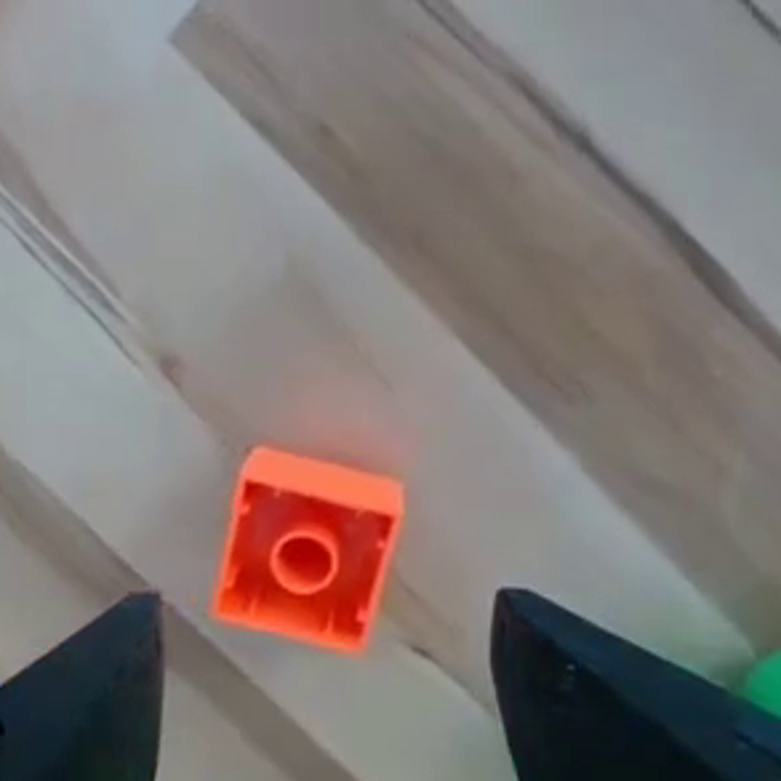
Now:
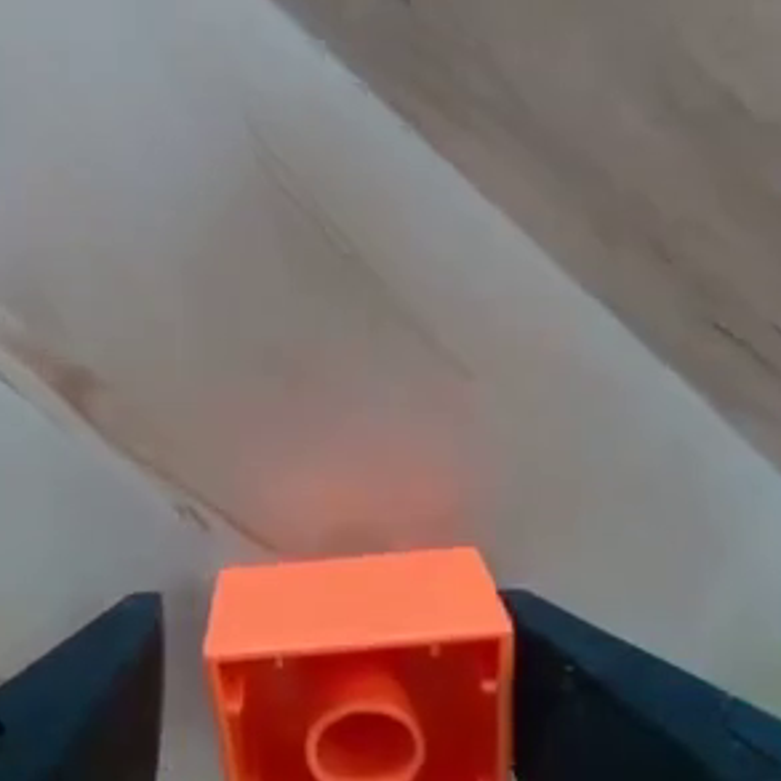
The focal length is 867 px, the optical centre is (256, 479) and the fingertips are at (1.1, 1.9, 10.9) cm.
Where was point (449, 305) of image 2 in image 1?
[384, 342]
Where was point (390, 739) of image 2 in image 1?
[319, 560]
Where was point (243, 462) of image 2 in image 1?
[261, 413]
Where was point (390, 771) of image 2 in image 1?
[313, 579]
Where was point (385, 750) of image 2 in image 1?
[314, 565]
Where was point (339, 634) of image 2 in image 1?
[309, 488]
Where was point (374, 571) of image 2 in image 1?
[334, 471]
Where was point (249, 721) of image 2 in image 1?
[248, 522]
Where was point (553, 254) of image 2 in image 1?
[445, 321]
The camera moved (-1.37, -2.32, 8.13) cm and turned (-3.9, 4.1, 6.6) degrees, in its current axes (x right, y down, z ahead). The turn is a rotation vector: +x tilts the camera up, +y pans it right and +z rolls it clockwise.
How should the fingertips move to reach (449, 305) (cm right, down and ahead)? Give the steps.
In image 1: (384, 342)
Lens distortion: small
Without the rotation = (384, 342) rotated by (3.9, -4.1, -6.6) degrees = (303, 272)
Parallax in x = 303 - 449 = -146 px
Pixels from centre = 303 - 256 = 47 px
Depth = (focal length · move right - pixels from centre · move ahead) / parallax = (867 · (-1.37) - 47 · 8.13) / (-146) = (-1187.79 - 382.11) / (-146) = -1569.9 / (-146) = 10.8 cm
Right of the camera = (x - centre x) · depth / focal length = (449 - 256) · 10.8 / 867 = 2.4 cm
Down from the camera = (y - centre y) · depth / focal length = (305 - 479) · 10.8 / 867 = -2.2 cm
From the fingertips = (right, down, depth) - fingertips = (2.4, -2.2, 10.8) - (1.1, 1.9, 10.9) = (1.3, -4.1, -0.1) cm
Between the fingers? no
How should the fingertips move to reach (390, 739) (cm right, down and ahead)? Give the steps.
In image 1: (319, 560)
Lens distortion: small
Without the rotation = (319, 560) rotated by (3.9, -4.1, -6.6) degrees = (262, 497)
Parallax in y = 497 - 739 = -242 px
Pixels from centre = 497 - 479 = 18 px
Depth = (focal length · move down - pixels from centre · move ahead) / parallax = (867 · (-2.32) - 18 · 8.13) / (-242) = (-2011.44 - 146.34) / (-242) = -2157.78 / (-242) = 8.9 cm
Right of the camera = (x - centre x) · depth / focal length = (390 - 256) · 8.9 / 867 = 1.4 cm
Down from the camera = (y - centre y) · depth / focal length = (739 - 479) · 8.9 / 867 = 2.7 cm
From the fingertips = (right, down, depth) - fingertips = (1.4, 2.7, 8.9) - (1.1, 1.9, 10.9) = (0.3, 0.8, -2.0) cm
Between the fingers? yes
